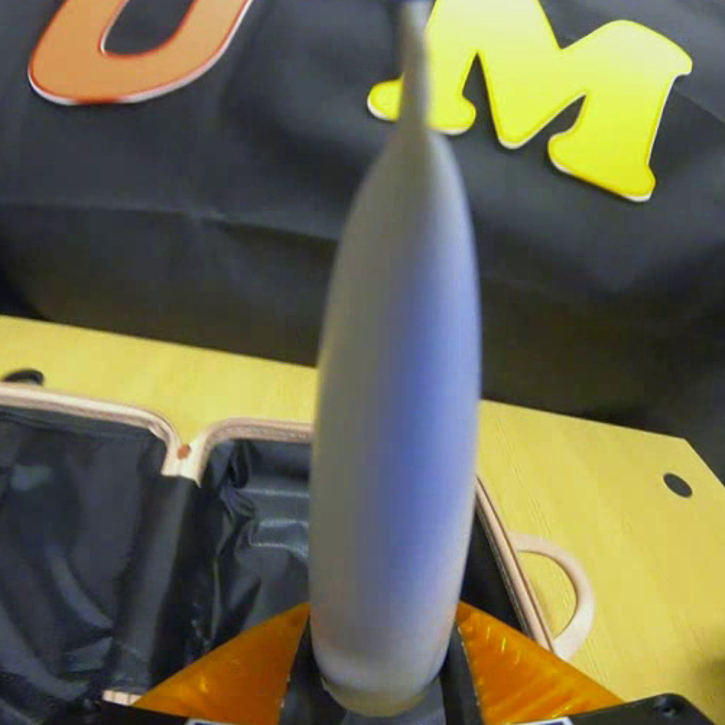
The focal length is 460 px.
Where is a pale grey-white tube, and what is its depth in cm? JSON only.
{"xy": [399, 337], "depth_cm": 6.9}
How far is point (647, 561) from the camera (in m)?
0.409
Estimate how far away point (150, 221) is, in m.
0.432
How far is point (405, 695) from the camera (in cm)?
9.7
